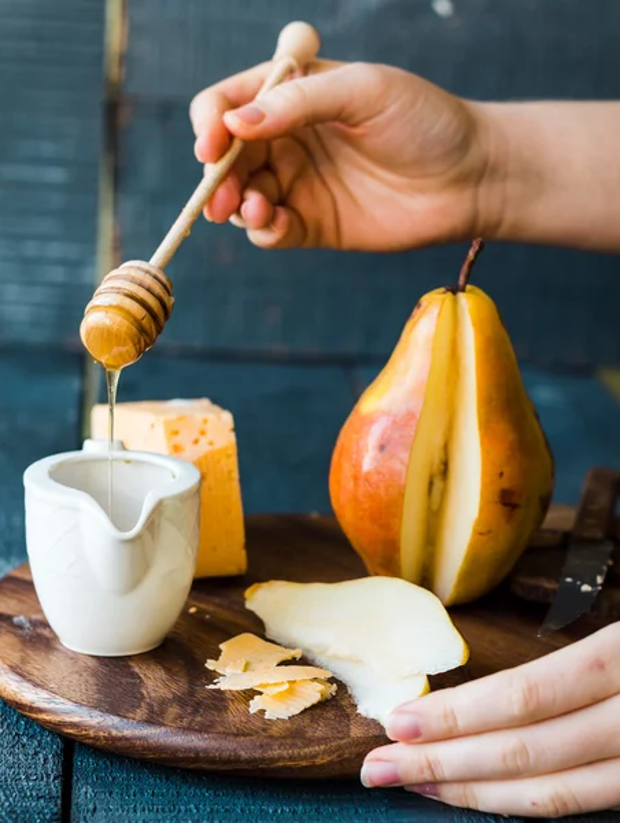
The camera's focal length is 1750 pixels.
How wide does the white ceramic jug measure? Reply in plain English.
About 5.5 cm, judging by the image.

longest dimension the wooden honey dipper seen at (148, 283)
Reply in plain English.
It's 13.4 cm long.

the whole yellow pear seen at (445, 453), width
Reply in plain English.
Maybe 7.8 cm.

